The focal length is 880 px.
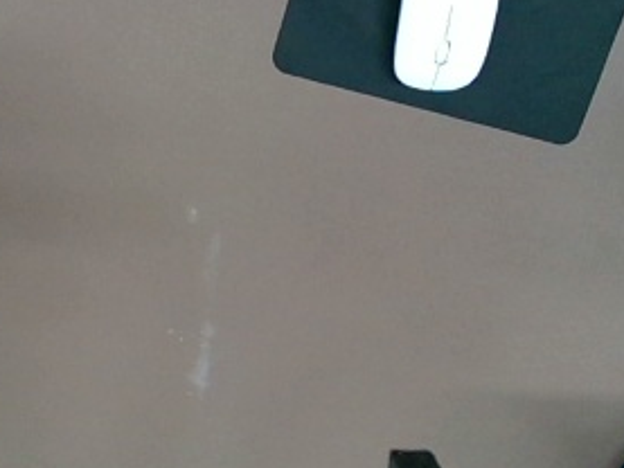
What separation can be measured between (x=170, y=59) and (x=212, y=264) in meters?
0.144

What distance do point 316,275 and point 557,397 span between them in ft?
0.659

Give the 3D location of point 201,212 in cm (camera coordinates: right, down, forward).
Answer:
(-7.4, -1.5, 58.3)

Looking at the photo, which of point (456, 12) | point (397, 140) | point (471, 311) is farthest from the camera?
point (471, 311)

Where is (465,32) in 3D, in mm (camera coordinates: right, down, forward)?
(92, -123, 539)

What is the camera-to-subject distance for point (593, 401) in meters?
0.675

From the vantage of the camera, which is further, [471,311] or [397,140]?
[471,311]

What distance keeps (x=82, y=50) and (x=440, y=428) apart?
14.68 inches

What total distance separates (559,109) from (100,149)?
30.1 centimetres

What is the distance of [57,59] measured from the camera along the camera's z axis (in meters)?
0.532

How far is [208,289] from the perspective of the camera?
1.984 ft

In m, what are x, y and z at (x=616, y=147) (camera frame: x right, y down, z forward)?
(0.198, -0.059, 0.603)

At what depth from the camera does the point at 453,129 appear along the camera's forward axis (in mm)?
584

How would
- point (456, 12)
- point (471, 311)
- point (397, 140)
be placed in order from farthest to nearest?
point (471, 311)
point (397, 140)
point (456, 12)

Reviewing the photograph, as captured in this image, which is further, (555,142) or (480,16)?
(555,142)

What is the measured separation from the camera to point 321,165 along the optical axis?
582mm

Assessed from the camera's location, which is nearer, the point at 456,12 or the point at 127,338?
the point at 456,12

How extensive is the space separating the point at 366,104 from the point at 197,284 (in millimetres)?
168

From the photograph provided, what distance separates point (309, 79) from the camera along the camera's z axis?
55.9 centimetres

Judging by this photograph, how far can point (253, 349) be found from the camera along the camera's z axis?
627mm

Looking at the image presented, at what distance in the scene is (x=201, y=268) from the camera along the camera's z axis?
0.599 metres

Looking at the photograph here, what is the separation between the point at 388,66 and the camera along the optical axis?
0.562 meters

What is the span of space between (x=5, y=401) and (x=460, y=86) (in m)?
0.384
